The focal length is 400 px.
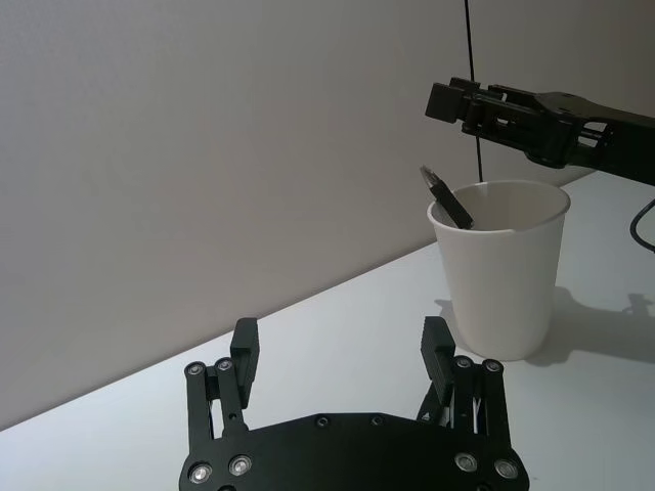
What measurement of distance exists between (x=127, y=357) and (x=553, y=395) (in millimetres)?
359

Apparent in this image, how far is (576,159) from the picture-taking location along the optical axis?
0.666 feet

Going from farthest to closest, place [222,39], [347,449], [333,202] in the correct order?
[333,202]
[222,39]
[347,449]

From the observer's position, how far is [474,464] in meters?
0.10

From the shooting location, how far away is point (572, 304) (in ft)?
1.09

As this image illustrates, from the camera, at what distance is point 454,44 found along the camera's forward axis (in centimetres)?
41.9

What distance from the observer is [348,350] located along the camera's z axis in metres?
0.35

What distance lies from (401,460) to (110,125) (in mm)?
326

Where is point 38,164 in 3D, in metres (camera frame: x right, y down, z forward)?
(-0.221, -0.064, 0.306)

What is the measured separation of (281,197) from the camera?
39.5cm

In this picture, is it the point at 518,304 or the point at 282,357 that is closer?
the point at 518,304

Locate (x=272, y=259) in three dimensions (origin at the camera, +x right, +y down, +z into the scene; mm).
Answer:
(-55, 12, 412)

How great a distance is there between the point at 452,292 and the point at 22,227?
0.34 meters

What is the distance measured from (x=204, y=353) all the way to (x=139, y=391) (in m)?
0.06

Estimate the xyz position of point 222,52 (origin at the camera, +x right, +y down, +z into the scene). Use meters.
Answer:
(-0.087, -0.163, 0.333)

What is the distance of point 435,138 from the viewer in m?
0.45

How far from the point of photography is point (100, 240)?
0.34 metres

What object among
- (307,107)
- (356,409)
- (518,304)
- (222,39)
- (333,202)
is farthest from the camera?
(333,202)

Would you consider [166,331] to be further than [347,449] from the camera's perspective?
Yes

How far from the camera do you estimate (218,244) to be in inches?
15.11

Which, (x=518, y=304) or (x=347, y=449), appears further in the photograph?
(x=518, y=304)

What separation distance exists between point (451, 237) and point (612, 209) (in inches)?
12.79

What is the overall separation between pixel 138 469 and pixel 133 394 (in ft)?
0.29
